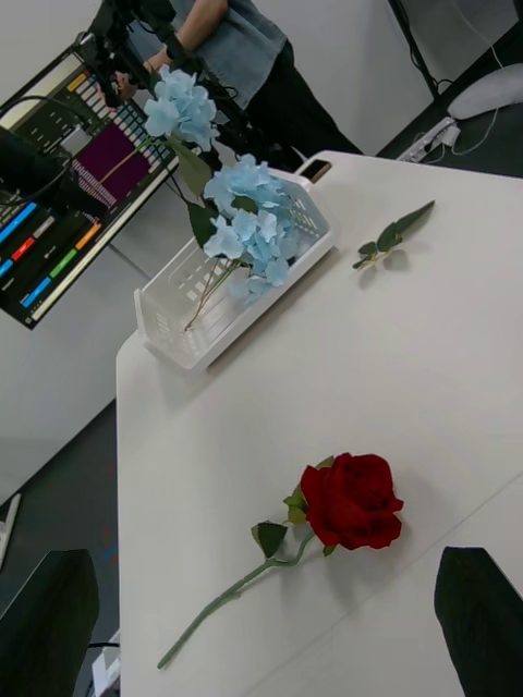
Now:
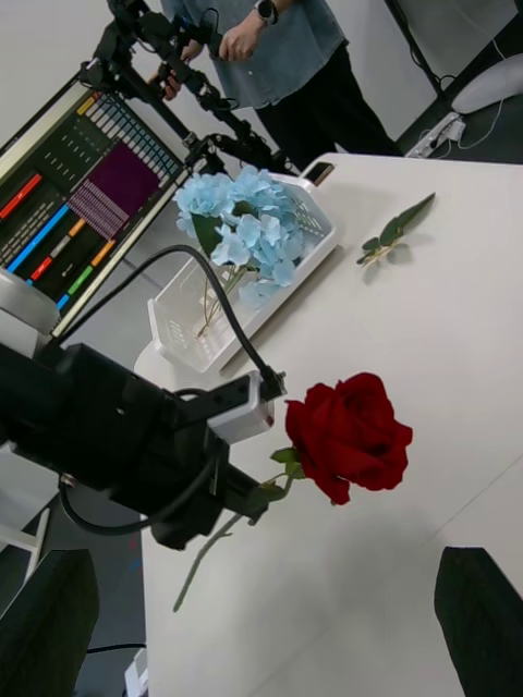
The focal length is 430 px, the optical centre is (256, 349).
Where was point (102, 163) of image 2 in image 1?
[92, 144]
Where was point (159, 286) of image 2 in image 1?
[147, 276]
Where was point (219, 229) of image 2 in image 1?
[214, 220]
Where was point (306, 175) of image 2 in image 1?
[302, 172]
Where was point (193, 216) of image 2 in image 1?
[189, 205]
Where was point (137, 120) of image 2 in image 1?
[130, 101]
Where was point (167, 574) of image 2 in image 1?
[144, 576]
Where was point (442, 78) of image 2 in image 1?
[440, 82]
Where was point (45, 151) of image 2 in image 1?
[31, 127]
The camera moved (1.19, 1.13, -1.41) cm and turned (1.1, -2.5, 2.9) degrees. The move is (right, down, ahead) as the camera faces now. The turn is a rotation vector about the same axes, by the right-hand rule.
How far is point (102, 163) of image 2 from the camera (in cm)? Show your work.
Same point in image 1: (92, 144)
Lens distortion: small
Corrected for the turn = (92, 144) rotated by (-1.1, 2.5, -2.9) degrees = (105, 165)
Shift in x = 105 - 102 = 3 px, too small to triangulate
Depth ≈ 189.5 cm
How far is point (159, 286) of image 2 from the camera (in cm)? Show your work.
Same point in image 1: (147, 276)
Lens distortion: small
Corrected for the turn = (147, 276) rotated by (-1.1, 2.5, -2.9) degrees = (164, 290)
Shift in x = 164 - 159 = 5 px, too small to triangulate
Depth ≈ 246.1 cm
